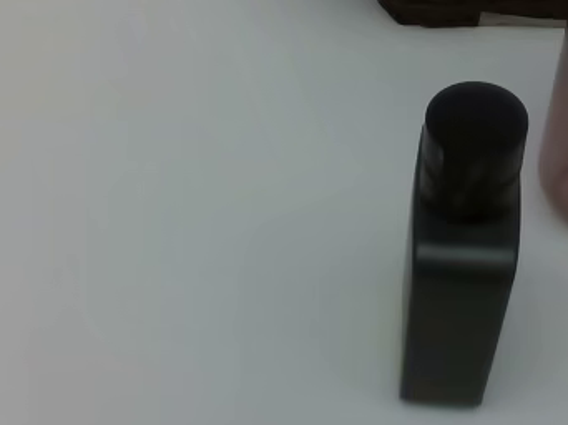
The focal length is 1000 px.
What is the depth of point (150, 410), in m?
0.382
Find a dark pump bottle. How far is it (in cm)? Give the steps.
Pixel: (470, 148)
Opposite edges: (408, 240), (517, 248)
Apparent span = √((517 − 408)² + (248 − 240)²) = 109 px
Actual span ≈ 3.4 cm
Depth = focal length × actual span / apparent span = 1000 × 3.4 / 109 = 31.2 cm
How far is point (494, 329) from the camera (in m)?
0.337
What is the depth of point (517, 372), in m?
0.394
